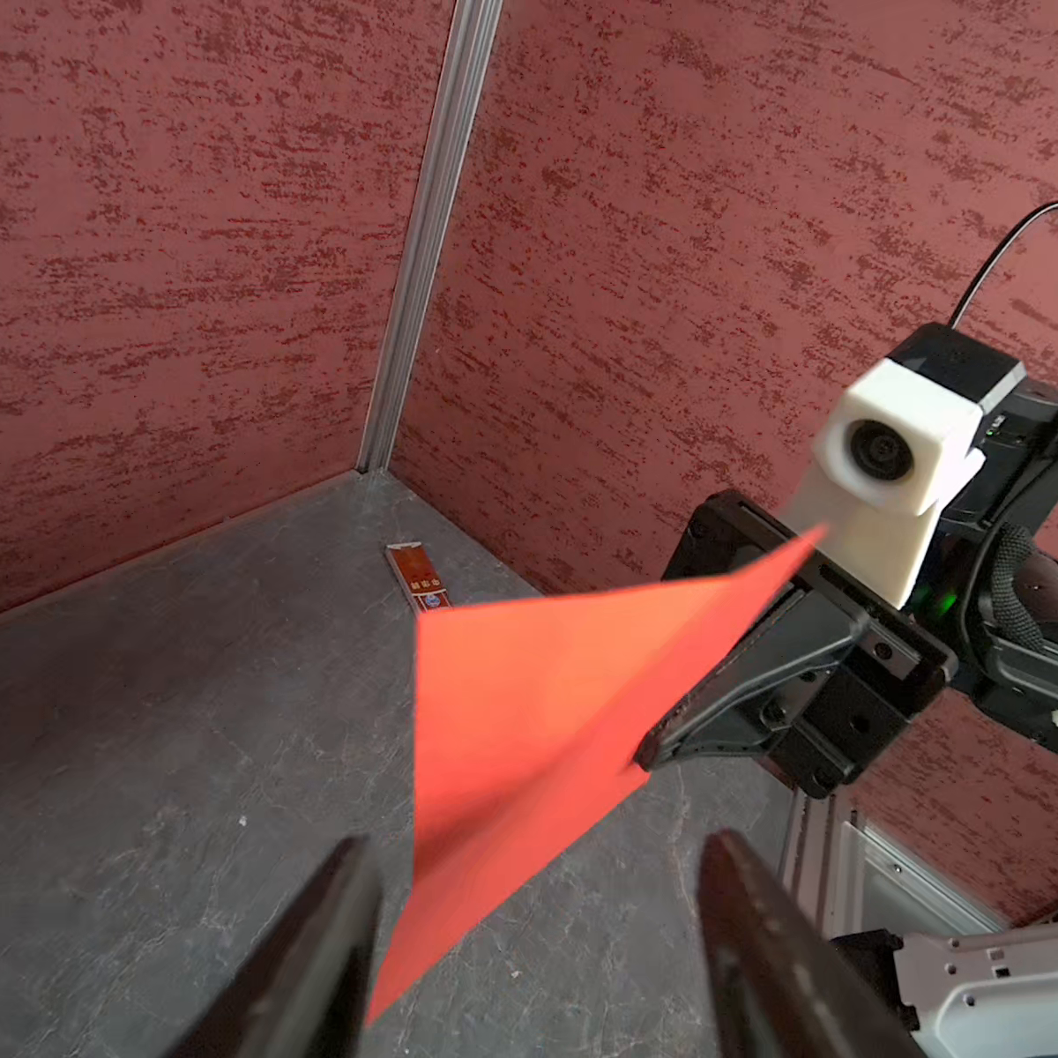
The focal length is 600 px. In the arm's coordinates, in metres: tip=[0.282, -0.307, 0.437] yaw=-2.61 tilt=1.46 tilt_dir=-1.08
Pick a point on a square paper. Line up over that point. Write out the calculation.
Square paper: pixel (524, 696)
Where the gripper would land: below the image
Offset right in the image ≈ -0.009 m
Offset up in the image ≈ 0.017 m
Image right, in the arm's axes = (cos(yaw), sin(yaw)) = (cos(-2.61), sin(-2.61)) = (-0.862, -0.507)
Image up, in the arm's axes = (-sin(yaw), cos(yaw)) = (0.507, -0.862)
Move = offset right × image right + offset up × image up = -0.009 × (-0.862, -0.507) + 0.017 × (0.507, -0.862) = (0.016, -0.010) m
Target = tip + move = (0.282, -0.307) + (0.016, -0.010) = (0.298, -0.317) m
Length of the move = √(0.016² + (-0.010)²) = 0.019 m
Lined up already (within 0.02 m)? 0.019 < 0.02, so yes
